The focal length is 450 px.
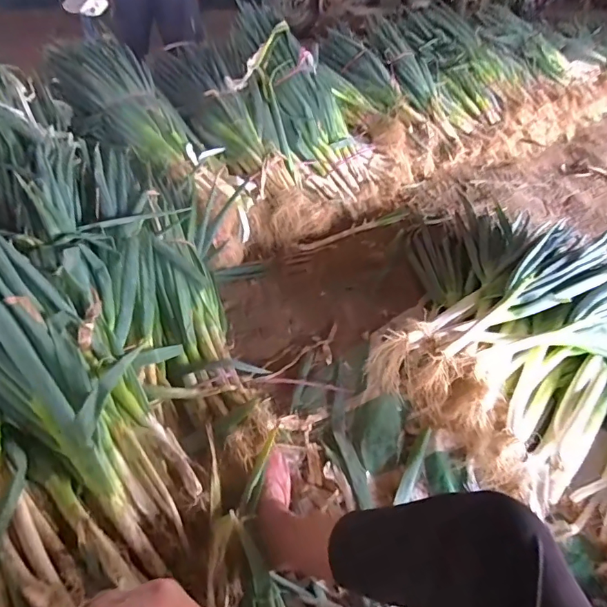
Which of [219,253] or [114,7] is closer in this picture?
[219,253]

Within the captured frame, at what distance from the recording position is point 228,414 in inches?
35.73

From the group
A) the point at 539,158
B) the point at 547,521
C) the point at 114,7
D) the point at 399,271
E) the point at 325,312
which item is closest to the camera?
the point at 547,521

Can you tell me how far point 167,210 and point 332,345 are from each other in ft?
1.930

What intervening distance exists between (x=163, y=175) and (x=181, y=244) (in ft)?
0.945

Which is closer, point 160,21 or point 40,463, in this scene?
point 40,463

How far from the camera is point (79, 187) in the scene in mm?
1173

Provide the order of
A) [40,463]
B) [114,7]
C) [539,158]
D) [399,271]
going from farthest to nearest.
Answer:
1. [539,158]
2. [114,7]
3. [399,271]
4. [40,463]

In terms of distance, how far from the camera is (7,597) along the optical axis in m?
0.560

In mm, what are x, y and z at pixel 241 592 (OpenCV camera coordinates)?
(-97, 451, 707)

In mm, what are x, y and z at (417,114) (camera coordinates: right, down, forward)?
(527, -871, 2094)

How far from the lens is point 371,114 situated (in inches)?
74.90

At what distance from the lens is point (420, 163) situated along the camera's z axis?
2.069m

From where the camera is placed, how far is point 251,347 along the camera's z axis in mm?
1188

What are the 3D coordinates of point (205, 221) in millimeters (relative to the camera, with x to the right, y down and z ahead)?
(-284, -238, 1308)

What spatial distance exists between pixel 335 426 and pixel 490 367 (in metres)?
0.383

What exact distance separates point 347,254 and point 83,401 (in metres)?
1.037

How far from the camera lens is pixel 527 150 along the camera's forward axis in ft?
7.942

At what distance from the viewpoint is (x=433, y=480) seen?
0.918 metres

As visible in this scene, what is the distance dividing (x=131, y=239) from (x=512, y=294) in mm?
942

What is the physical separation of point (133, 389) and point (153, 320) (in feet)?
0.639

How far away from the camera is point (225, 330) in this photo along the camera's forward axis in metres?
1.122

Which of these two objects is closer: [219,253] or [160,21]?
[219,253]
